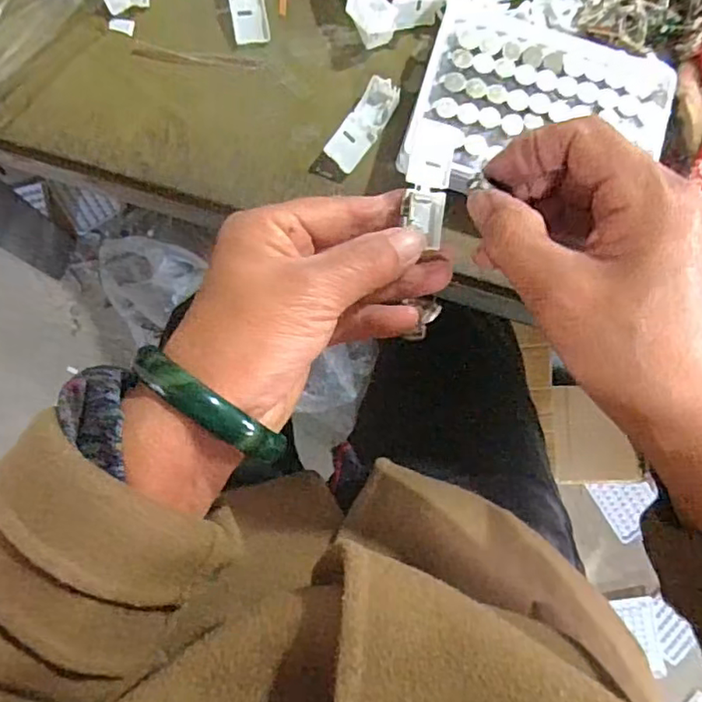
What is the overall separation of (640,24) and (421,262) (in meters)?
0.211

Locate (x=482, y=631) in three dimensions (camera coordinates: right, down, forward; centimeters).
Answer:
(4.0, 8.6, 18.3)

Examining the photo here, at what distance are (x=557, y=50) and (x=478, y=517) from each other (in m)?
0.275

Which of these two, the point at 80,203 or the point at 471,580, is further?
the point at 80,203

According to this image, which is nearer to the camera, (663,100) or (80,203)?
(663,100)

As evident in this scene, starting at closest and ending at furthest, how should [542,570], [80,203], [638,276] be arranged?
[638,276], [542,570], [80,203]

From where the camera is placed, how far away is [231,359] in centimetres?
21.7

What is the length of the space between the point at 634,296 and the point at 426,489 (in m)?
0.221

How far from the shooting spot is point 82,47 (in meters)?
0.328

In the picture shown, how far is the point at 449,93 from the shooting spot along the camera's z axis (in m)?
0.313

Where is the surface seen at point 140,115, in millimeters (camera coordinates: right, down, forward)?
(-114, -128, 326)

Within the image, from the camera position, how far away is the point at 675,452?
21.4 cm

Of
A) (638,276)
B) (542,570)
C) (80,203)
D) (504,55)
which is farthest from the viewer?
(80,203)

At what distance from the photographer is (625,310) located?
0.205m

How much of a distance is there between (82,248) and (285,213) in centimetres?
89.4

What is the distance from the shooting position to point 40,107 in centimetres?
32.1

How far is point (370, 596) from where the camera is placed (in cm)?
18.8

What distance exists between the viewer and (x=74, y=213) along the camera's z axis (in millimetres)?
1008

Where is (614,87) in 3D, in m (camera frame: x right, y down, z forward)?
(0.139, -0.139, 0.317)

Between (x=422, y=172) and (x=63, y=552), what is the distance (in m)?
0.203

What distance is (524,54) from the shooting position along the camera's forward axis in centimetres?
31.5
